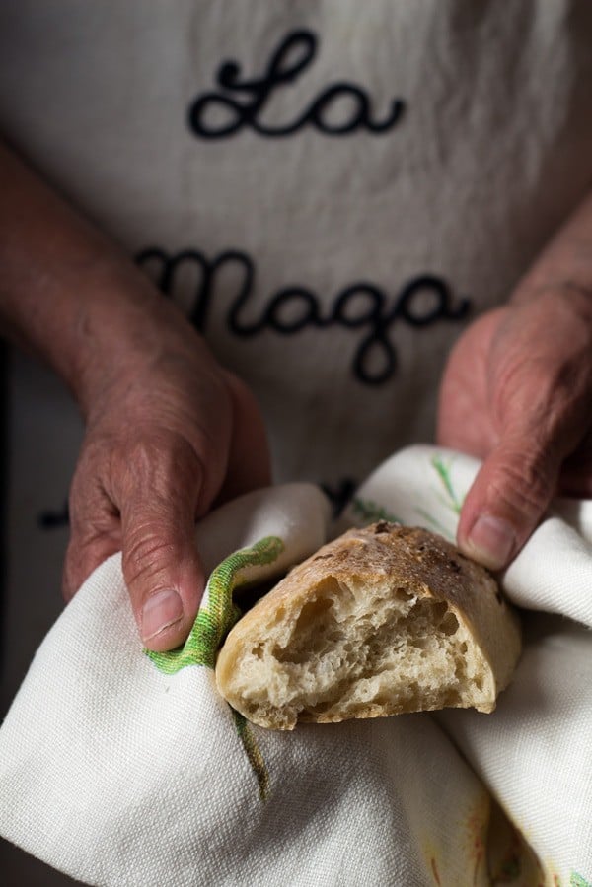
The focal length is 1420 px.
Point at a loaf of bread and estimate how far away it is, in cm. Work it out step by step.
Position in the image: (373, 634)
Edges: (216, 666), (509, 607)
Size in the image = √((509 - 216)² + (666 - 607)²) = 299 px
True size ≈ 10.8 cm
Depth = focal length · true size / size in the image = 1420 · 10.8 / 299 = 51.3 cm
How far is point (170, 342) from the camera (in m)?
0.668
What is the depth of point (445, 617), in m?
0.515
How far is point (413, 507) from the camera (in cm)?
63.2
